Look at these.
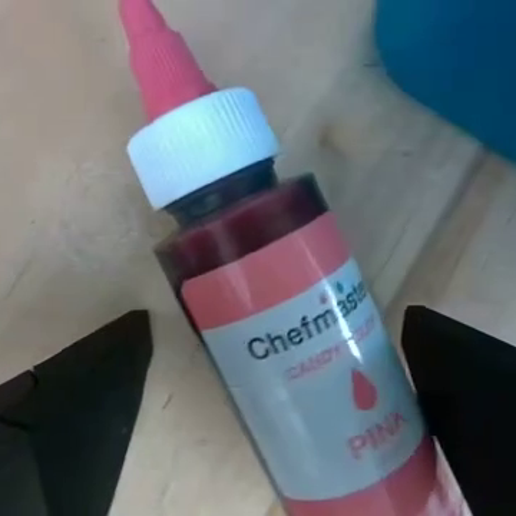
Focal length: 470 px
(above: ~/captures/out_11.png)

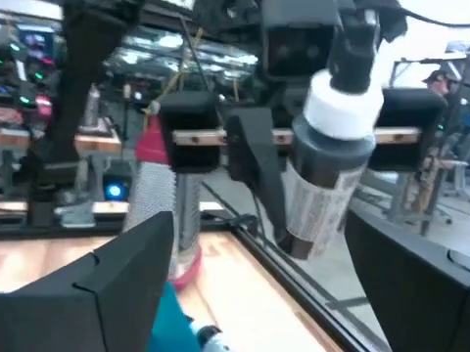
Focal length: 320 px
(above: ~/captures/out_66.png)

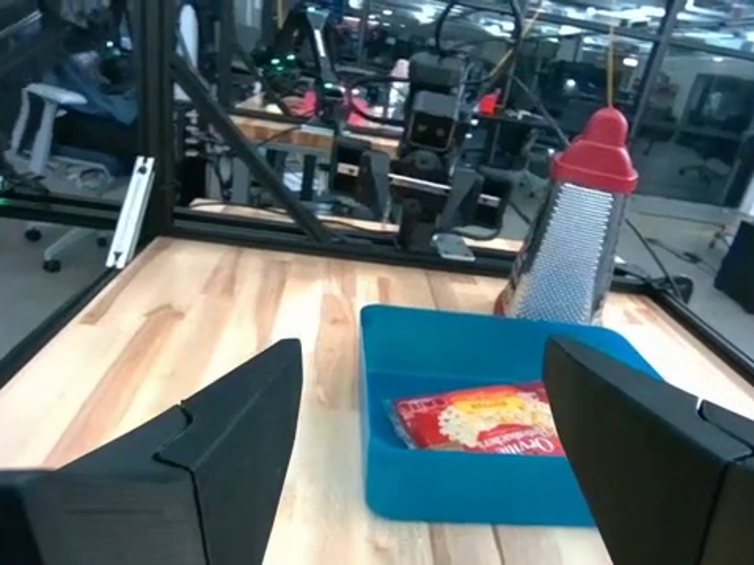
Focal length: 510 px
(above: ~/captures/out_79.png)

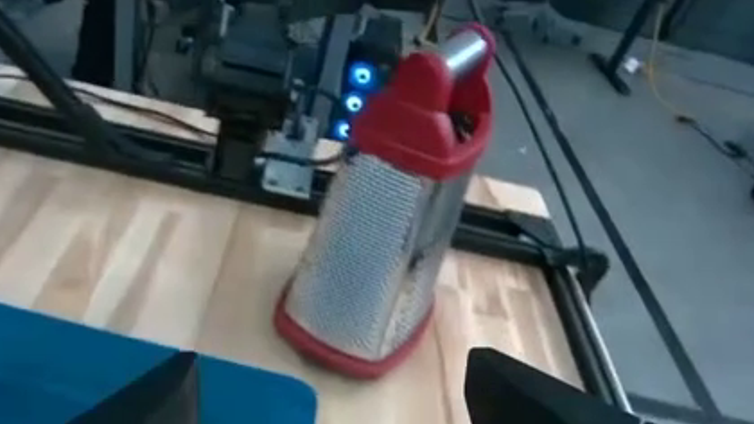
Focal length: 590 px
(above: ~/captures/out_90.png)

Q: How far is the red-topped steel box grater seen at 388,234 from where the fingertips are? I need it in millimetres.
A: 306
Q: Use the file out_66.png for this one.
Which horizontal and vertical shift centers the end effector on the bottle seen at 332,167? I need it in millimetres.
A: 26 right / 14 up
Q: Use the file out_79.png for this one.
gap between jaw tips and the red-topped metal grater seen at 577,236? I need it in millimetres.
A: 445
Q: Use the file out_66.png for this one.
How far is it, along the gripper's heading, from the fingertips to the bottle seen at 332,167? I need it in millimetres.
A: 22
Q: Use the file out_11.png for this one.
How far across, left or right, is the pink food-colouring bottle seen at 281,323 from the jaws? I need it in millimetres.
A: 4 left
